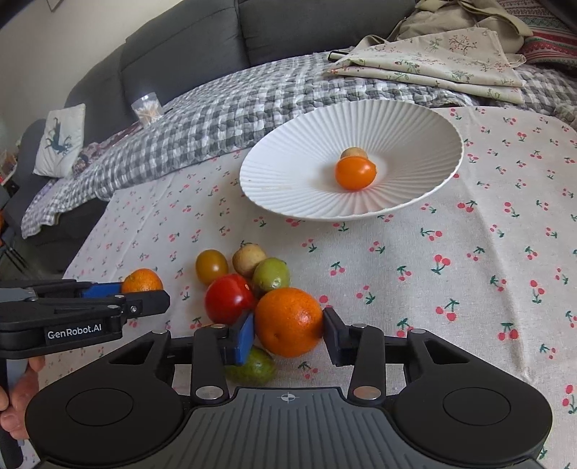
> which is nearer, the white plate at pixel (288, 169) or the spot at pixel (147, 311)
The spot at pixel (147, 311).
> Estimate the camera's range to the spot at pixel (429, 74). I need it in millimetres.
288 millimetres.
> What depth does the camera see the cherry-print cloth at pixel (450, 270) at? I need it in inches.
6.4 inches.
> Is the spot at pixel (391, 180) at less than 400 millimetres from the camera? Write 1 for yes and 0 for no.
1
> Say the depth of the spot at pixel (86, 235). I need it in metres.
0.650 metres.
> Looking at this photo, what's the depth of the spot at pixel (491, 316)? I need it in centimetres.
12.9 centimetres.
